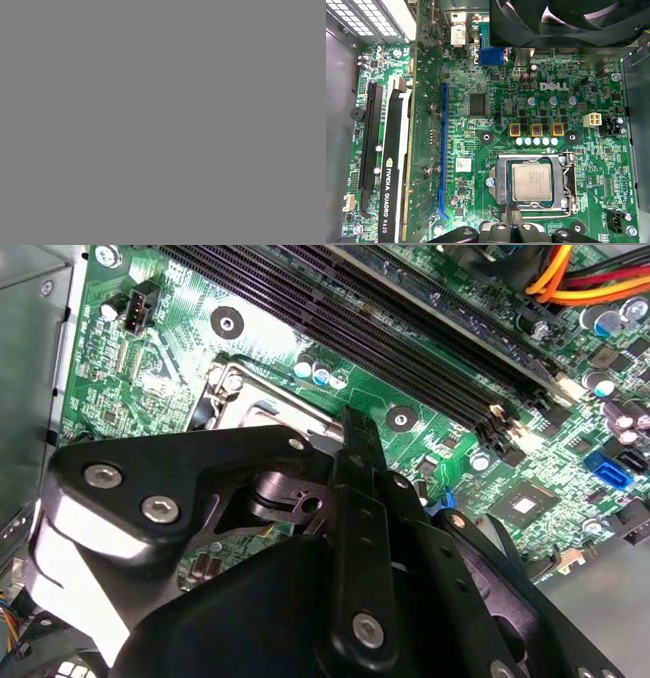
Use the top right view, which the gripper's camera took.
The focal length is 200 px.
> In this image, which is closer: the graphics card at column 394, row 167 or the surface at column 607, row 193?
the graphics card at column 394, row 167
> how far away is the surface at column 541, row 131 from the camera in this shot
(in cm)
about 17 cm
> Next: the black fan at column 569, row 20 or the cpu at column 532, row 182, which is closer to the camera?
the black fan
> Distance of the green motherboard at column 478, row 147 from the lens? (in cm)
about 17 cm
